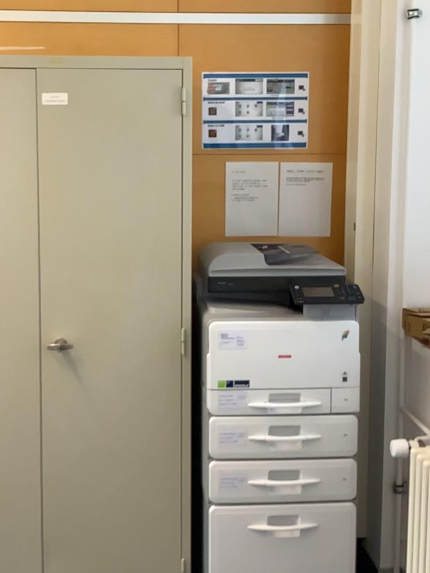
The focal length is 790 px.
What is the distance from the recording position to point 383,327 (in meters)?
2.89

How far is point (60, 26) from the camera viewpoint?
114 inches

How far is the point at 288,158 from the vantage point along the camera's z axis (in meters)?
3.10

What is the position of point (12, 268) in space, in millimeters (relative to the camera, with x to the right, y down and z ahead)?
(-659, -56, 2535)

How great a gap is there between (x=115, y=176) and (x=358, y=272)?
1.06 metres

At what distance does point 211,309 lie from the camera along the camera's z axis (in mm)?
2584

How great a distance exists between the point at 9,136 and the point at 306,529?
1615mm

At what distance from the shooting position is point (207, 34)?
2974 mm

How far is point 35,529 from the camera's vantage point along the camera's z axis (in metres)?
2.71

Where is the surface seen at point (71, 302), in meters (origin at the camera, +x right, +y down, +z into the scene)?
(-0.47, 0.05, 2.58)

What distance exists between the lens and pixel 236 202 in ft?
10.2

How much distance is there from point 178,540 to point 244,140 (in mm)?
1489

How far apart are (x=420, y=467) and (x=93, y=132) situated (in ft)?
4.65

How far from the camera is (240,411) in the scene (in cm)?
260

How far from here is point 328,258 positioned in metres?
3.14

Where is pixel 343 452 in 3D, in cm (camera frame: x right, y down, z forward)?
(42, 54, 268)

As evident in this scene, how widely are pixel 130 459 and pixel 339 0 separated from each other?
189cm
